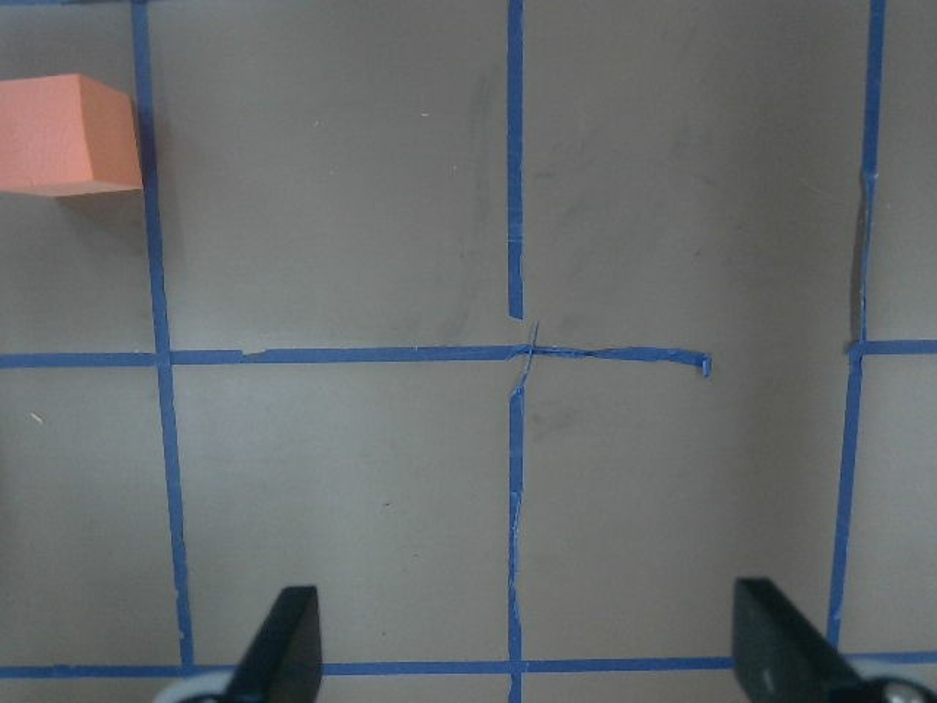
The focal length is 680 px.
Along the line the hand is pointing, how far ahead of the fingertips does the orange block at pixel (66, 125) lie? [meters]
About 0.244 m.

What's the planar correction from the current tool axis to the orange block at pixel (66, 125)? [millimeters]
247 mm to the left; 164 mm up.

